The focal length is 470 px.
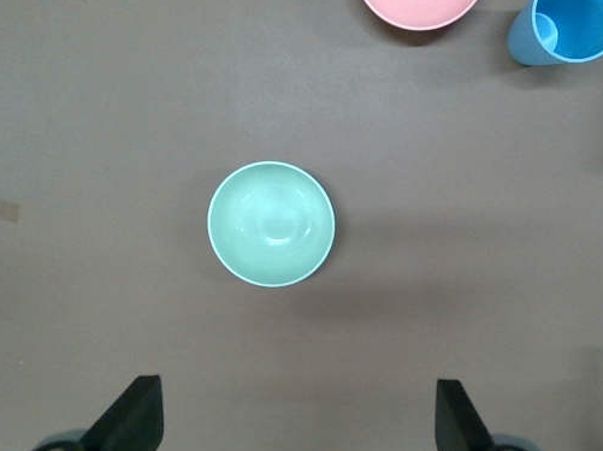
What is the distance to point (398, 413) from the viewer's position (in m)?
0.578

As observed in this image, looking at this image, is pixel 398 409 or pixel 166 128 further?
pixel 398 409

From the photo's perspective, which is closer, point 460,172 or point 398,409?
point 460,172

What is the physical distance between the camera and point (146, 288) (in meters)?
0.580

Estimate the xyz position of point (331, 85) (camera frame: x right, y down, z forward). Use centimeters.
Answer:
(3.4, -15.6, 51.6)

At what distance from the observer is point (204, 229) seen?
0.561 meters

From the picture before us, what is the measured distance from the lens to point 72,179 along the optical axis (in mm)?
563

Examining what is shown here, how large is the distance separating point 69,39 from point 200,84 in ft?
0.508

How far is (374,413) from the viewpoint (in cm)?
58.1

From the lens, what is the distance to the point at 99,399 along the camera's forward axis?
0.613 meters

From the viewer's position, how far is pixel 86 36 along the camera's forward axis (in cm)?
53.1

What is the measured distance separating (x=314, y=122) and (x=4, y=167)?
1.214 ft

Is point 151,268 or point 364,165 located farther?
point 151,268

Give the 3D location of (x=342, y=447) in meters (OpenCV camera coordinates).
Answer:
(0.053, 0.285, 0.594)

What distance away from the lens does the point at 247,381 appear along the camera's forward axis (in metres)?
0.590

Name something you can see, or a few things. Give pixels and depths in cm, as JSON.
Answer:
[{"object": "table", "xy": [299, 440], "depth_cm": 59.8}]

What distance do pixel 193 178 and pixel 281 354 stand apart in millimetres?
238

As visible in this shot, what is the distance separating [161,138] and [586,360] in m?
0.572
